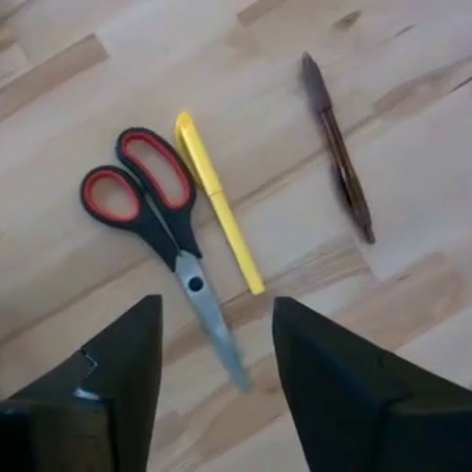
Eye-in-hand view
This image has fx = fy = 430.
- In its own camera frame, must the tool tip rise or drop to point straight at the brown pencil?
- Up.
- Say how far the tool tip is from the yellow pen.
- 0.189 metres.
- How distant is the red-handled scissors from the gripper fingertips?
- 0.190 metres.
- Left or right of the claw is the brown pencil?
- Right.
